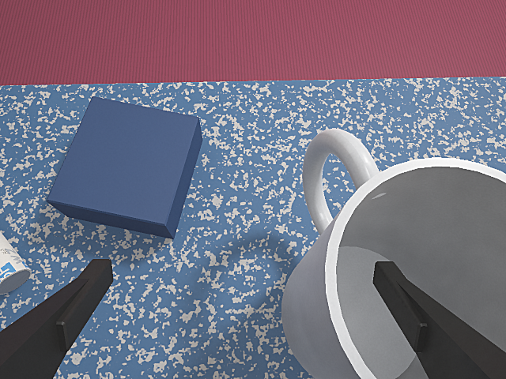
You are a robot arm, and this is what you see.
Is the gripper to the left of the box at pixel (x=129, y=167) in the image?
Answer:
Nope
Looking at the image, is the mug situated on the gripper's left or right?
Answer:
My answer: right.
What's the tool-frame vertical offset between the gripper's line and the box?
Answer:
A correction of 0.6 in up.
How far must the jaws travel forward to reach the level of the mug?
Answer:
It's 1.7 in.
Should the jaws be shifted right to match up with the spot at pixel (x=183, y=309)?
Answer:
Nope
